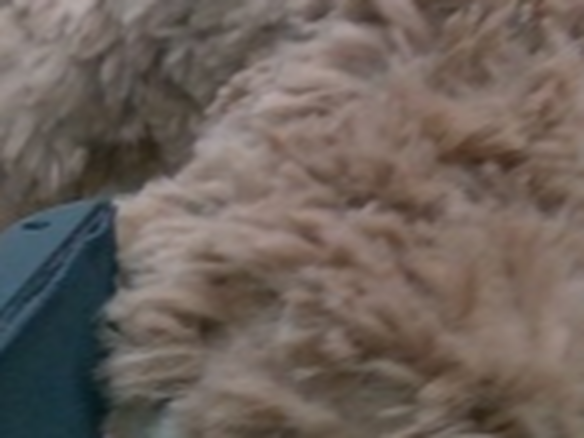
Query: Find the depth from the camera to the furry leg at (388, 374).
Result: 8.0 cm.
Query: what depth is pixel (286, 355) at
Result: 8.3 cm.
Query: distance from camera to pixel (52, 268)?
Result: 8.6 cm.
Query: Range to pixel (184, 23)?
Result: 14.7 cm.
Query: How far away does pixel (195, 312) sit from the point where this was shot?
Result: 8.9 cm.
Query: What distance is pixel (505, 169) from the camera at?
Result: 9.4 cm.
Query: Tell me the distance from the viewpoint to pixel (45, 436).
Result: 8.1 cm.
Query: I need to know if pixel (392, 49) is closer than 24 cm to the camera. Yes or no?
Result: Yes.
